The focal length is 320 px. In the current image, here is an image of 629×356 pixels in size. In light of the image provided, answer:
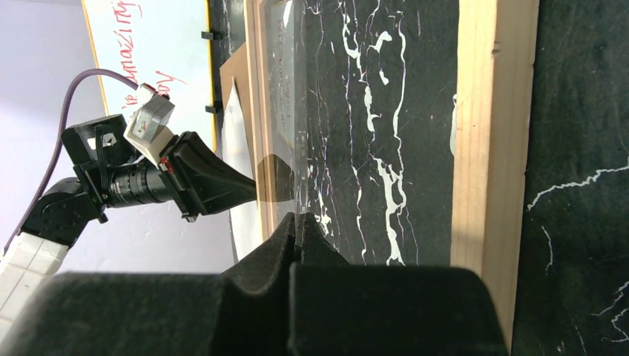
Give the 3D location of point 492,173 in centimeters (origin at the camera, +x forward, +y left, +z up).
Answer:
(9.5, -5.2, 0.2)

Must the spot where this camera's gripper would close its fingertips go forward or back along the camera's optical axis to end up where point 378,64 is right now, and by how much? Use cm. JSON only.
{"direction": "forward", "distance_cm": 3.9}

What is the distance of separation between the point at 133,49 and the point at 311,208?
2.032 feet

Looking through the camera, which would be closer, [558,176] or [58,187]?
[558,176]

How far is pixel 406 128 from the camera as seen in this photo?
173 mm

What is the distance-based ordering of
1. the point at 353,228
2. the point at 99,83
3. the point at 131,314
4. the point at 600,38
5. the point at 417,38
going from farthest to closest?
the point at 99,83
the point at 353,228
the point at 417,38
the point at 600,38
the point at 131,314

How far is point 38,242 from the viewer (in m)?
0.38

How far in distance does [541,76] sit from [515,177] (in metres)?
0.04

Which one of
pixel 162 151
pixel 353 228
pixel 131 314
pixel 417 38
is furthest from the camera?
pixel 162 151

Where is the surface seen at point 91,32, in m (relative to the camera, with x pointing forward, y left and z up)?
(0.675, 0.475, 0.317)

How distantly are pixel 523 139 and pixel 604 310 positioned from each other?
5.8cm

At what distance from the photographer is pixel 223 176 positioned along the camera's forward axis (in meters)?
0.41

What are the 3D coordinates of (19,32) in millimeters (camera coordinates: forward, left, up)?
(692, 641, 323)

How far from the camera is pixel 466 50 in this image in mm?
96

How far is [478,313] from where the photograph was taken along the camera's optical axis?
0.03 meters

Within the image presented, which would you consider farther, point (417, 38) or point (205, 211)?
point (205, 211)

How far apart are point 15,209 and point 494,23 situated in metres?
0.97

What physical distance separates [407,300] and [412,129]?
0.487ft

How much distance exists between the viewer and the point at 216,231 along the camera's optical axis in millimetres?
895

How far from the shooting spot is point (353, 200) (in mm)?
234

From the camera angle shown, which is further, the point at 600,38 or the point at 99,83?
the point at 99,83

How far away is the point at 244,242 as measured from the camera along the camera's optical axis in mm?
660

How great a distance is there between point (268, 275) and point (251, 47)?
342 millimetres

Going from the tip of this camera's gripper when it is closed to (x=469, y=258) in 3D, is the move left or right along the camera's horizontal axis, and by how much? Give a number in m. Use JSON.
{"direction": "right", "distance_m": 0.058}

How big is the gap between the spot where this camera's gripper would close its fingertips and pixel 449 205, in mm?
71

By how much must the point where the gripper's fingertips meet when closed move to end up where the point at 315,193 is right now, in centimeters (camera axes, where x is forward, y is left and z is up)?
(14.6, -0.8, 0.7)

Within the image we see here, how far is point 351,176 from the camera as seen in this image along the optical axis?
0.765ft
